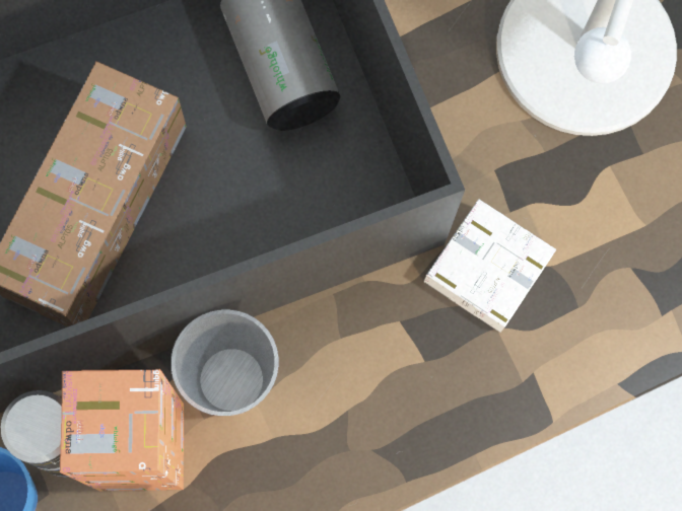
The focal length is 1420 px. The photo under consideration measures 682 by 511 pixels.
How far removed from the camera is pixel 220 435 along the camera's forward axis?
116.7 centimetres

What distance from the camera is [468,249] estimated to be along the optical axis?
1178 millimetres

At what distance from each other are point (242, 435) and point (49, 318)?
0.188m

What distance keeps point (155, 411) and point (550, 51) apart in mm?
492

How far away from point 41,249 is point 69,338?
12.9 centimetres

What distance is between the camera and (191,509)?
1.153m

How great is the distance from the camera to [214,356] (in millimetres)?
1178

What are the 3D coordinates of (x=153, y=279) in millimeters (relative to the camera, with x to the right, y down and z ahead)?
(-157, 20, 1194)

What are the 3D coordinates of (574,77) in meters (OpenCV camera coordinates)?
(0.203, -0.154, 1.231)

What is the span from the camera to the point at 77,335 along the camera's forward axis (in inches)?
39.88

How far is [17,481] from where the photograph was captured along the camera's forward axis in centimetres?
115.2

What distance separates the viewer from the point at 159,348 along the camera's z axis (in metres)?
1.165

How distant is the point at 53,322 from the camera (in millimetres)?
1183

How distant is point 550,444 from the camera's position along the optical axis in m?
1.779

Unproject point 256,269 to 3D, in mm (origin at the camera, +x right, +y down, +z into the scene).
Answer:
(-61, 10, 1030)
